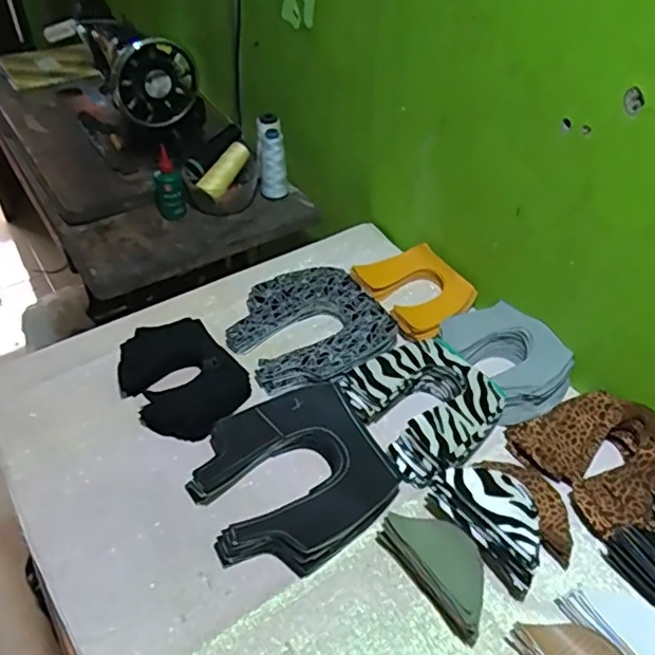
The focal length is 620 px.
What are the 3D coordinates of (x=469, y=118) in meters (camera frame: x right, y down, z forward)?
(0.168, -0.247, 0.737)

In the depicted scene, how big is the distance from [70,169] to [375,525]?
2.732 feet

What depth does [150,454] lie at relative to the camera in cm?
67.5

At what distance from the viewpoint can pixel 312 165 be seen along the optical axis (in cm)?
104.1

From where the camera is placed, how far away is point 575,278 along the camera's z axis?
26.98 inches

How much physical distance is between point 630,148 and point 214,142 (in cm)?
64.4

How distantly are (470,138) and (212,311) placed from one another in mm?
388

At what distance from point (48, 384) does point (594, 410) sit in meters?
0.630

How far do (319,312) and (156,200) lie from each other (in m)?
0.349

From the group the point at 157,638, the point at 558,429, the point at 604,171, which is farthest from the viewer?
the point at 558,429

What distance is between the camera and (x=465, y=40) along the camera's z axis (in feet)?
2.259

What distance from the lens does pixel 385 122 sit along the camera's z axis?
86.3 cm

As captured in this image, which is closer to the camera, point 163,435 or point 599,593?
point 599,593

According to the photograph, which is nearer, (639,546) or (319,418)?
(639,546)

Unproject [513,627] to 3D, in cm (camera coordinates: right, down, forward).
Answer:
(16.3, 26.3, 54.6)

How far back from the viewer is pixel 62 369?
2.466ft

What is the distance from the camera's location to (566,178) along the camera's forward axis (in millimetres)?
644

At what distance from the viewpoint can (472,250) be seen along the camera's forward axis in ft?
2.666

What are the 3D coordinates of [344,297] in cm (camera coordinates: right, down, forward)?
(2.3, -4.0, 82.9)

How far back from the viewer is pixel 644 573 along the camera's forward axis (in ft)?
1.833

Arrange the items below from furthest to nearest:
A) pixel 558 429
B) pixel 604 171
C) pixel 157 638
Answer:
pixel 558 429 > pixel 604 171 > pixel 157 638

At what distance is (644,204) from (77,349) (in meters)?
0.649

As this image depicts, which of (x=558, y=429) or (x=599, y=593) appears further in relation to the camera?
(x=558, y=429)
